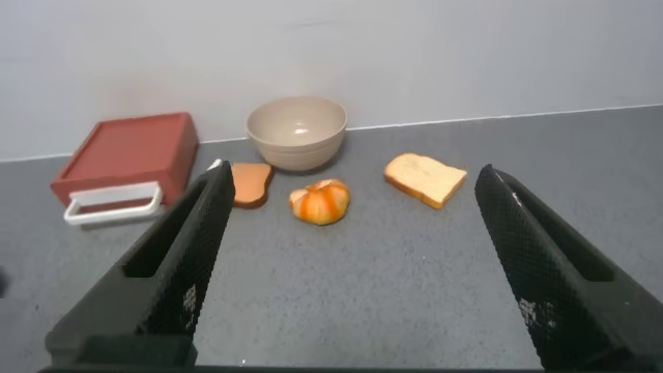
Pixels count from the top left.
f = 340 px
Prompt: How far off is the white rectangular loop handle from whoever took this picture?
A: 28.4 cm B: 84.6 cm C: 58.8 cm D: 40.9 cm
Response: C

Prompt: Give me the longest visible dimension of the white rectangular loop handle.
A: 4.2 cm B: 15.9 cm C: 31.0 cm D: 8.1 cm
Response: B

